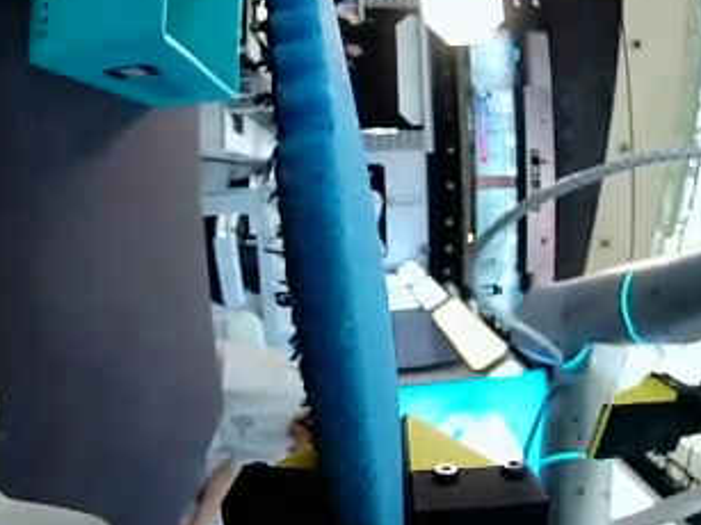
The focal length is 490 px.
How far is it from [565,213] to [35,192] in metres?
6.652

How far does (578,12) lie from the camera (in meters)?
5.100

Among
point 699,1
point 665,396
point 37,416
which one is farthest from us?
point 699,1

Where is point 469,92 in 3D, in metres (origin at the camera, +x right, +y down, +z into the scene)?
(1.560, -2.257, 6.009)

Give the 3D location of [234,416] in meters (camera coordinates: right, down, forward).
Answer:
(-0.362, 0.474, 1.408)

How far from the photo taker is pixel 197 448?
2.730ft

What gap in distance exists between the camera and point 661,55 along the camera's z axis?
13.921 feet

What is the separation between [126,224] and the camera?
0.596 metres

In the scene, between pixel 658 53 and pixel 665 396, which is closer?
pixel 665 396

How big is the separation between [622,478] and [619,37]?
4.678m

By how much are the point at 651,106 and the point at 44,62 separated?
581.3 centimetres

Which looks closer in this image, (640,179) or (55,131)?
(55,131)

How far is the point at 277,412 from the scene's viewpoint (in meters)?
1.411

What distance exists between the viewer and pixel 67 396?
0.411 metres

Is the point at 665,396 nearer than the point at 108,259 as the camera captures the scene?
Yes

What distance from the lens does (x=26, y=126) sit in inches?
13.72

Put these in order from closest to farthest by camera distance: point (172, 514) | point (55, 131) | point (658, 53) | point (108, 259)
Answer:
point (55, 131) < point (108, 259) < point (172, 514) < point (658, 53)

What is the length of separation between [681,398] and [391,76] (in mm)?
6103

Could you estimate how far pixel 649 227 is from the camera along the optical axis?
4.874 m

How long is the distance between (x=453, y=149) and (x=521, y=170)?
1.004 m

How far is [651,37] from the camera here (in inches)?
164.81

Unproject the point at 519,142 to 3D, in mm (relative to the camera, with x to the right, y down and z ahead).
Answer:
(2300, -1631, 6184)

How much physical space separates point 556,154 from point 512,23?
6.234 ft
